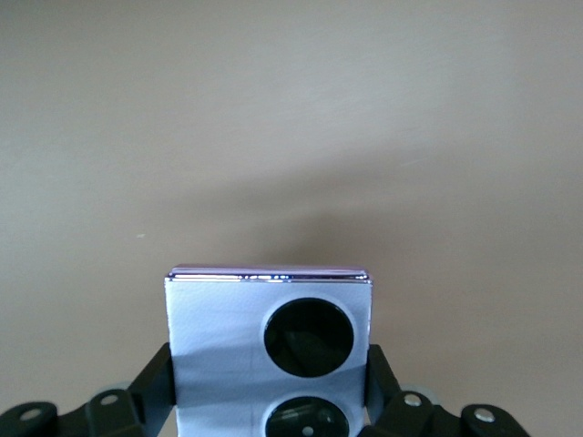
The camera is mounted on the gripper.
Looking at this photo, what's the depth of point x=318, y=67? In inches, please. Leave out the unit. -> 12.2
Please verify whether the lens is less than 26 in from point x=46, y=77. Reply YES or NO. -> YES
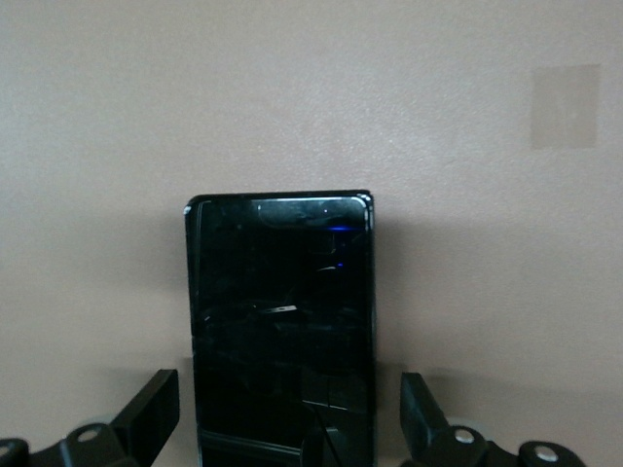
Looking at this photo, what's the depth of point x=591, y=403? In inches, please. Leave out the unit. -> 5.7
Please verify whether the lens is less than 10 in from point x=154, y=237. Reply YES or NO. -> YES
